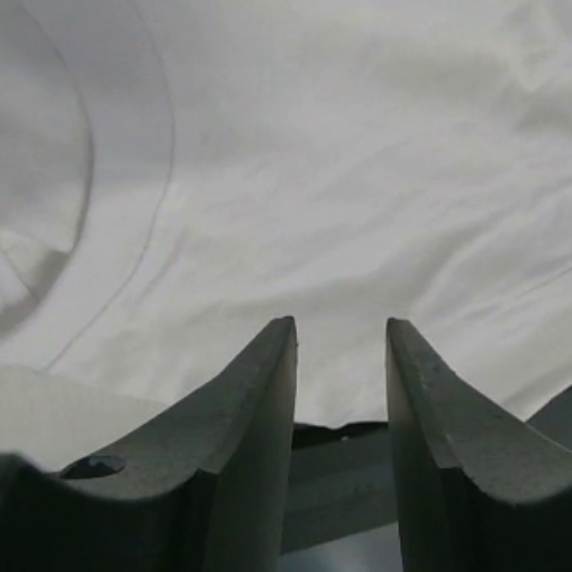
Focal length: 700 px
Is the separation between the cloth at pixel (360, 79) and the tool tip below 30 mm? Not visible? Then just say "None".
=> no
